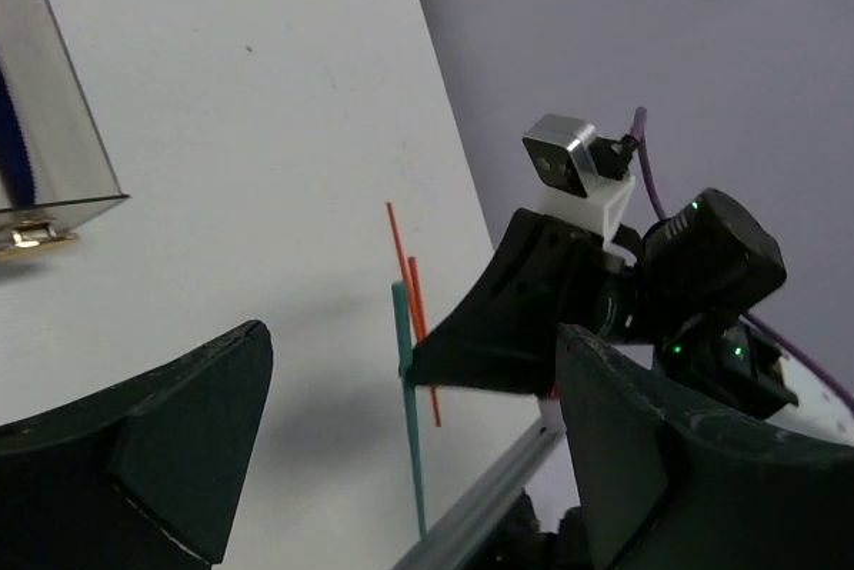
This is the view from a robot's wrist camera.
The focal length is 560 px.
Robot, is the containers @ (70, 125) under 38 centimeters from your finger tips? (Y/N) Y
